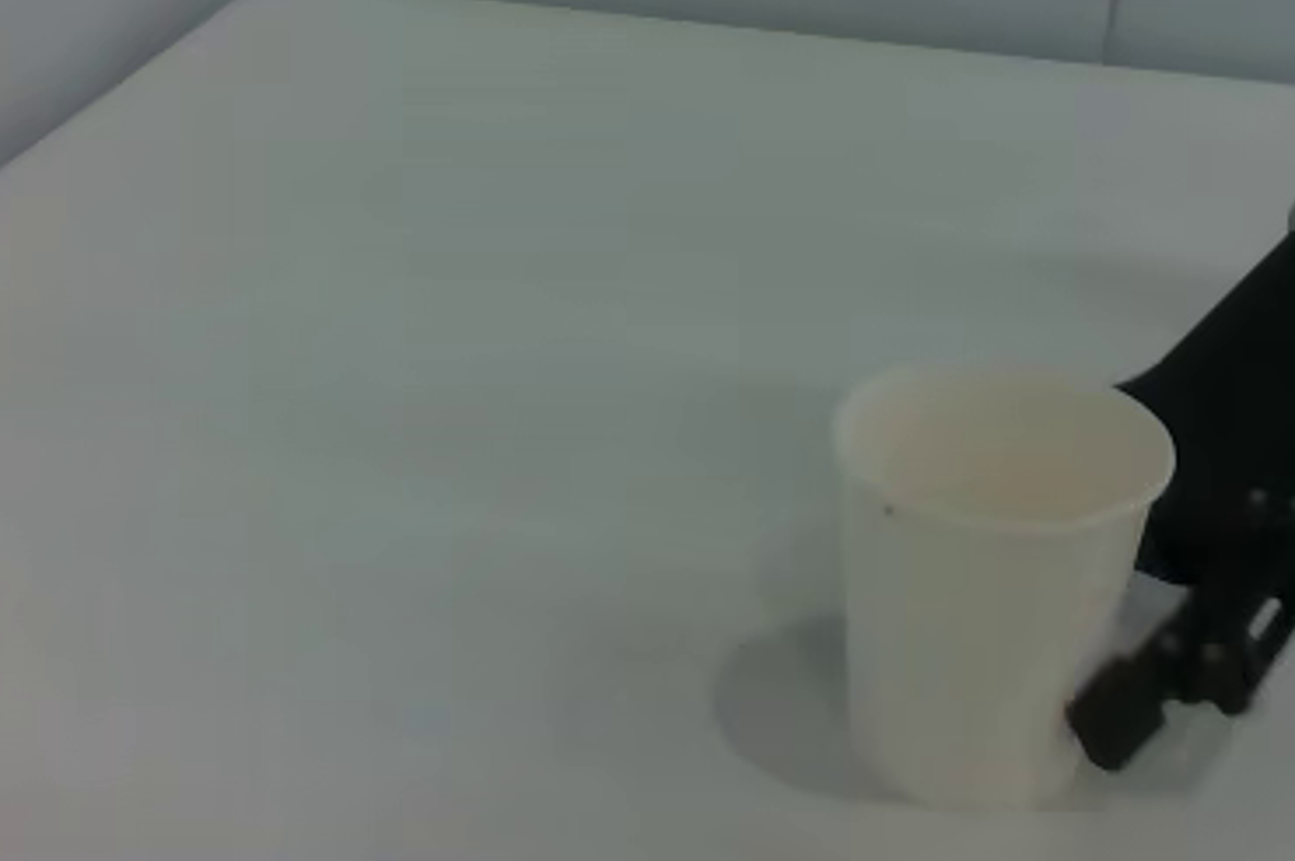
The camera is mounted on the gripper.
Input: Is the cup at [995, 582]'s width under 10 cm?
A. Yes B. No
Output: A.
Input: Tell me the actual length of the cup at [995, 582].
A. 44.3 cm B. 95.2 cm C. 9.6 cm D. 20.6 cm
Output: C.
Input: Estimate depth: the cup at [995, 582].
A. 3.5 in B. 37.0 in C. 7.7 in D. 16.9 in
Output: D.
